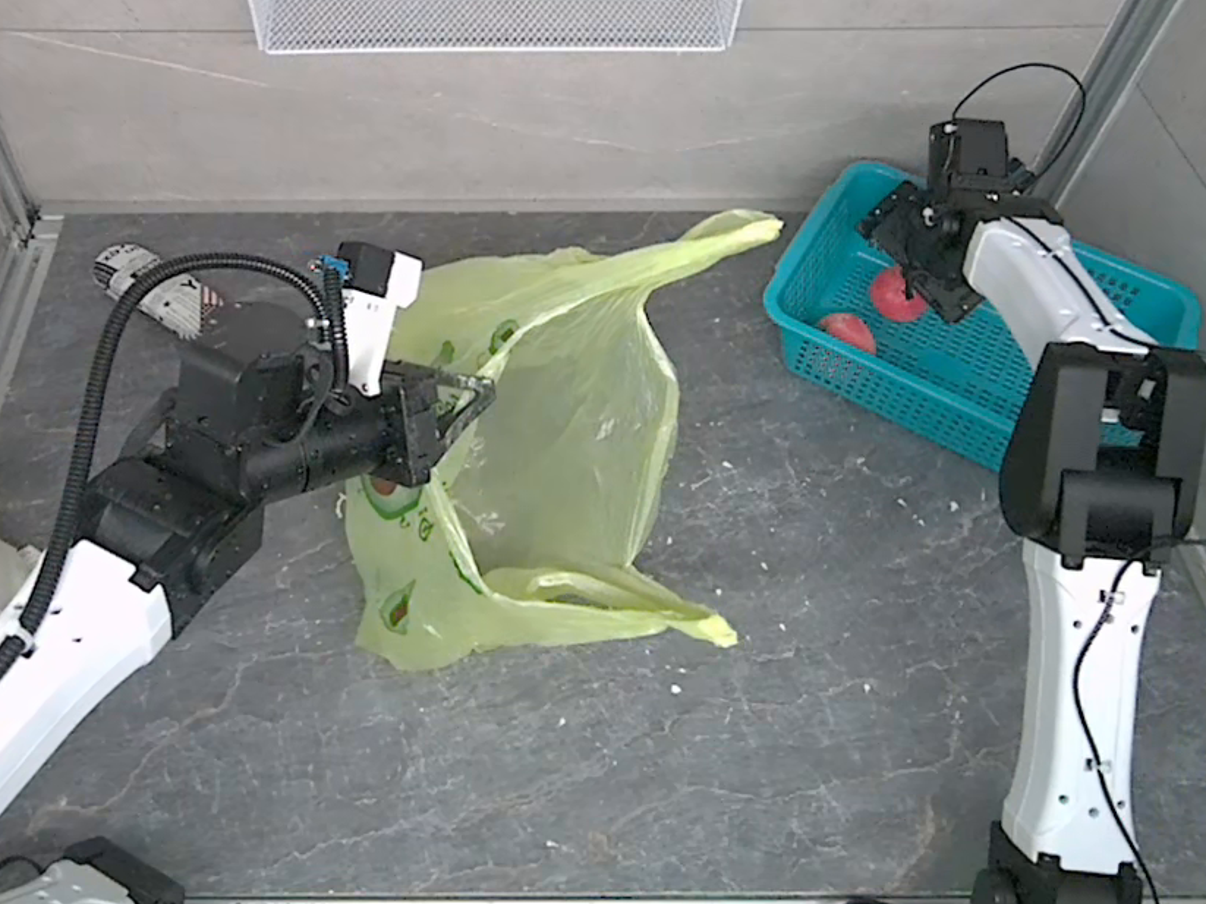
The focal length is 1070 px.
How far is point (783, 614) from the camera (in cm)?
93.0
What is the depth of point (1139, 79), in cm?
109.6
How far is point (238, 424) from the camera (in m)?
0.563
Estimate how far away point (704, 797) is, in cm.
83.3
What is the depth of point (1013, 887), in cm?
67.7
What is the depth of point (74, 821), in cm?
82.3
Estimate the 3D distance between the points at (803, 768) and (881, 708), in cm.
8.6
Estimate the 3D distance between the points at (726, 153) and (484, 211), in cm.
28.3
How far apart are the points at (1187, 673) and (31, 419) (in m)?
1.072
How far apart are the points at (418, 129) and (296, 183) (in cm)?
16.9
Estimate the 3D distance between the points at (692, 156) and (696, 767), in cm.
65.3
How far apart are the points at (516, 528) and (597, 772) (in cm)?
20.3
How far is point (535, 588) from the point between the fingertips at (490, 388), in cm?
14.0
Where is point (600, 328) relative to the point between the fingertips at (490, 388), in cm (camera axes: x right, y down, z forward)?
9.0, -3.7, 12.7
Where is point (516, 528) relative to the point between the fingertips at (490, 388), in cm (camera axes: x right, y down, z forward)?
2.6, 13.7, 20.0
